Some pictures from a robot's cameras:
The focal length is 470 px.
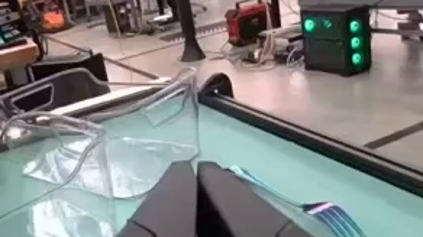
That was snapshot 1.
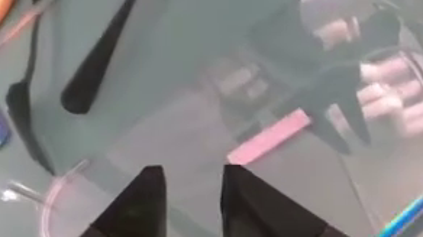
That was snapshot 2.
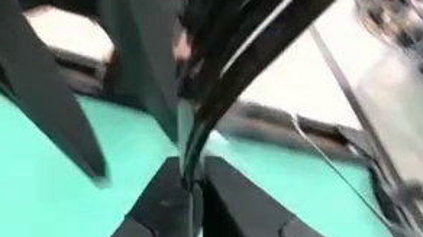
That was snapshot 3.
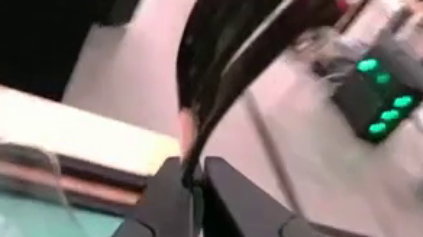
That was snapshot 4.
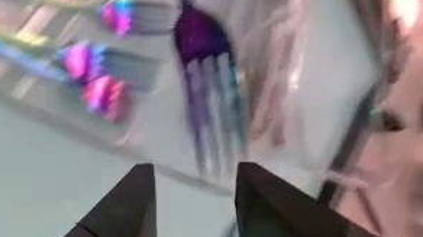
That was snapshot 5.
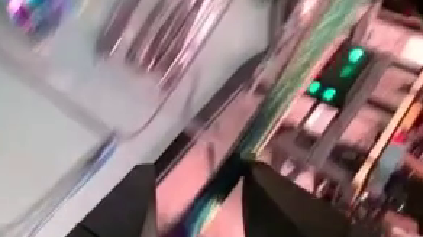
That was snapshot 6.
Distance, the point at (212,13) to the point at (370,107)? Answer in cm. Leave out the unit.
326

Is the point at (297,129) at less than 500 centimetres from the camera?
yep

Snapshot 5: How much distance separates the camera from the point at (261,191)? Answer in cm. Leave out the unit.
9

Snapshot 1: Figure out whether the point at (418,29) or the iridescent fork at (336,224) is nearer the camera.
iridescent fork at (336,224)

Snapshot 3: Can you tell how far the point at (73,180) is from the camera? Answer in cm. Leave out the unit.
47

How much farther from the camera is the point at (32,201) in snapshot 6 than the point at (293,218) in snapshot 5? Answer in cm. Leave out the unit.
33

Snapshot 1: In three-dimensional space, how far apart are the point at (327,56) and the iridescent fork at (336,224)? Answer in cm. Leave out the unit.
348

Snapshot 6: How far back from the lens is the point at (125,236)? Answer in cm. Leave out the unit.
7

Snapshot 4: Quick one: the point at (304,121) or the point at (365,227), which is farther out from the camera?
point at (304,121)

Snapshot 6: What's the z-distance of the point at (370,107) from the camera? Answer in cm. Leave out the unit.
358

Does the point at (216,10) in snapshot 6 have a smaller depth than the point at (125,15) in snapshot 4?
yep

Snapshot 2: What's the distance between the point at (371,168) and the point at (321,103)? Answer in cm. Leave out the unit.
4

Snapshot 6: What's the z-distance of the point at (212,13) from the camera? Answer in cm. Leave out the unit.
52

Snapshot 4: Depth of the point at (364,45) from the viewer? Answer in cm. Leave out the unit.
429

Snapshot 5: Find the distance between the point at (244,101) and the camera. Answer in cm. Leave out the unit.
44

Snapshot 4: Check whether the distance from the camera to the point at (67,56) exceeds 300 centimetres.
nope

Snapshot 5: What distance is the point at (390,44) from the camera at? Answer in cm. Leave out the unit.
65

